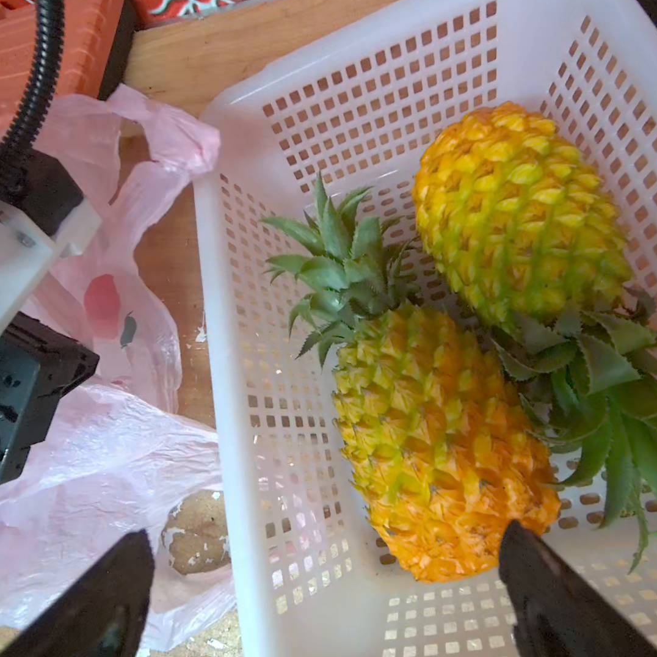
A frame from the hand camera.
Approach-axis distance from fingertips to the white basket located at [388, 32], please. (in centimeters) approximately 25.0 cm
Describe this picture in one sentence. Two pineapples with green leafy crowns lie in a white plastic basket on a wooden surface, next to a crumpled pale pink plastic bag and some black machine parts.
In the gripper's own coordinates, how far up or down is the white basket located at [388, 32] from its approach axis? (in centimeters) up: 12.5 cm
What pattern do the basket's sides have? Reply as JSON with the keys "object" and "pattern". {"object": "basket", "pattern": "grid of small rectangular holes"}
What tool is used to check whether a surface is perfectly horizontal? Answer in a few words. A spirit level.
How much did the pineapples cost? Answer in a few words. Can't tell from the photo.
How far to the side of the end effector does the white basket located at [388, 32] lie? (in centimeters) right: 3.6 cm
